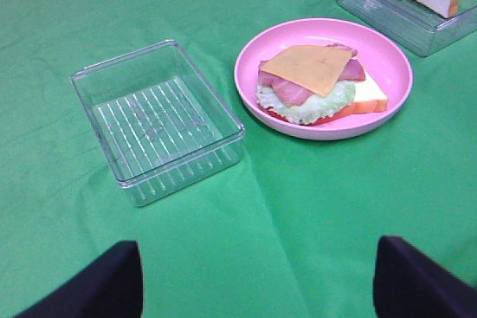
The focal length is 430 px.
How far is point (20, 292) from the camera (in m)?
0.375
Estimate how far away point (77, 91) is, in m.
0.487
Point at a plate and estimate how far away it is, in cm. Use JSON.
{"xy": [383, 60], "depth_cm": 54.1}
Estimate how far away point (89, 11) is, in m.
0.676
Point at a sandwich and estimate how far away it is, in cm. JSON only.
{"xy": [311, 84], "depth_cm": 47.6}
